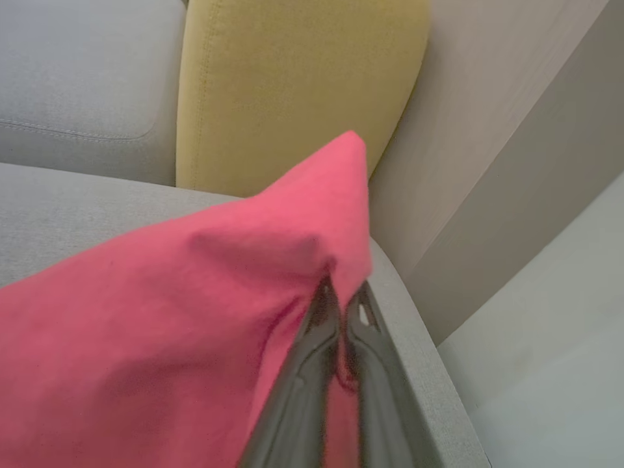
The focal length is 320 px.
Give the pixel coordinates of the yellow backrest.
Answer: [287, 85]
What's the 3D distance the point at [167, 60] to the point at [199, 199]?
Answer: 54.3 centimeters
